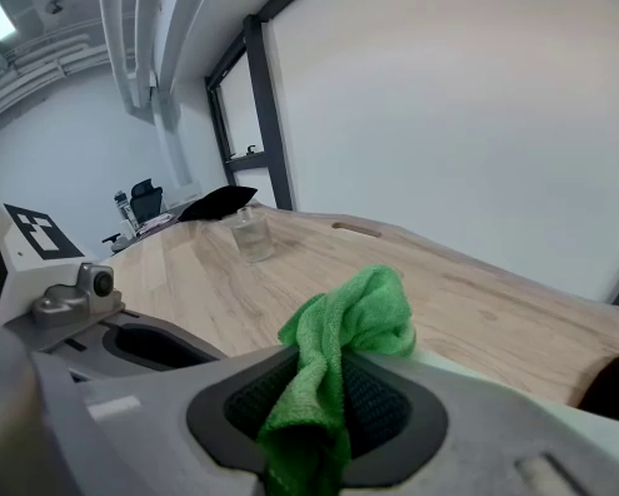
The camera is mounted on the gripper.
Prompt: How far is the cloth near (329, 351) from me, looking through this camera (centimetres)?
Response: 9.2 centimetres

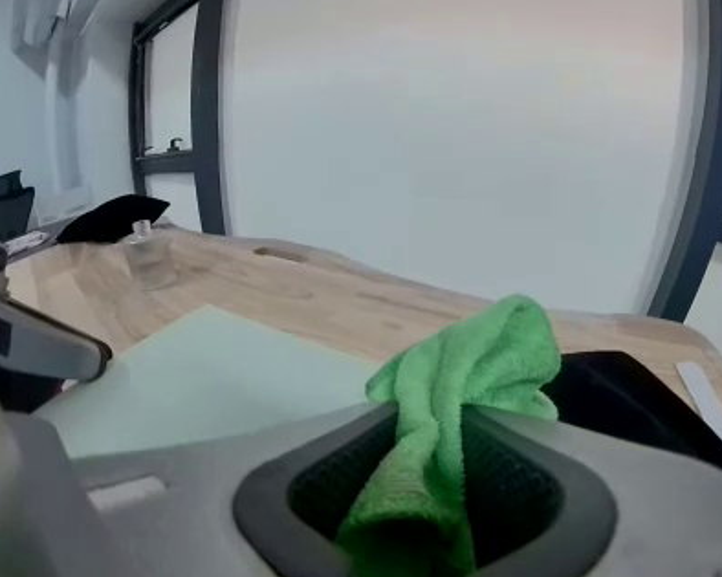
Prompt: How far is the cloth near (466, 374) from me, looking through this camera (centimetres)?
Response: 9.5 centimetres

